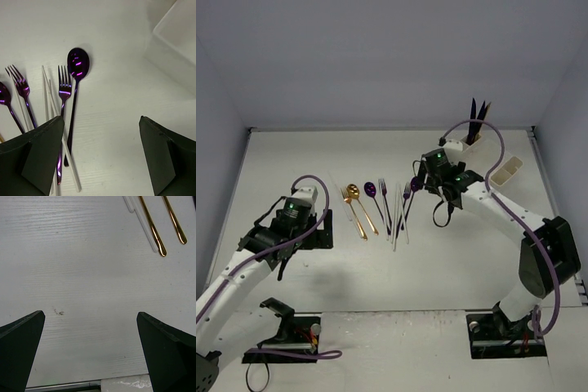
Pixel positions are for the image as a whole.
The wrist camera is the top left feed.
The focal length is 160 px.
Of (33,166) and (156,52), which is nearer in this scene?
(33,166)

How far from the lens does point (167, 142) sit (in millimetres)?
84

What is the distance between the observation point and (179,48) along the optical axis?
25.6cm

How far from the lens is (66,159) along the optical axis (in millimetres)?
290

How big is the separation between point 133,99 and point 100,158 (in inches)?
4.59

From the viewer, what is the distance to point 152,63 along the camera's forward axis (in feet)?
0.873

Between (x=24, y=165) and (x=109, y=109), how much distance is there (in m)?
0.207

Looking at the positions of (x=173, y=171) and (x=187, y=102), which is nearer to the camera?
(x=173, y=171)

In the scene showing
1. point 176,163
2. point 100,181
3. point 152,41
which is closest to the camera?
point 176,163

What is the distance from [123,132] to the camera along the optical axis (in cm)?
27.4

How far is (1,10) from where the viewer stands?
0.306 metres

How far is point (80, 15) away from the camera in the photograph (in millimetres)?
283

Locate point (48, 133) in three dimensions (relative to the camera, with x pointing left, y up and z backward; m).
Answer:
(0.034, -0.024, -0.111)

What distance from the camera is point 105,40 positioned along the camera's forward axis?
0.277m

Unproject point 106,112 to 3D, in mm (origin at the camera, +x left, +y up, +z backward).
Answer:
(-14, -26, -278)

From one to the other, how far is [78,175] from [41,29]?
0.274m

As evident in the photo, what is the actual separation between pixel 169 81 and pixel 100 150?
16.5 cm
